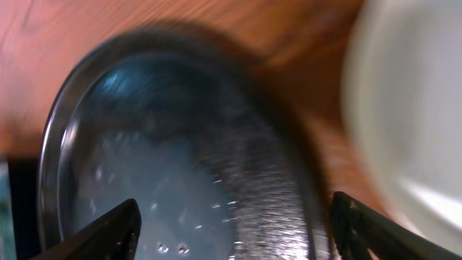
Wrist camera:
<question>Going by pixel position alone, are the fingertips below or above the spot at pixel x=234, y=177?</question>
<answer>Below.</answer>
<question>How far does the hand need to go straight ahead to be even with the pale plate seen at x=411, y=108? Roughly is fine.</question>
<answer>0.05 metres.</answer>
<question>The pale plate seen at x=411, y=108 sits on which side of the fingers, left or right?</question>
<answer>Right.</answer>
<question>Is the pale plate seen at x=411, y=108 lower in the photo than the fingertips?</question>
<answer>No.</answer>
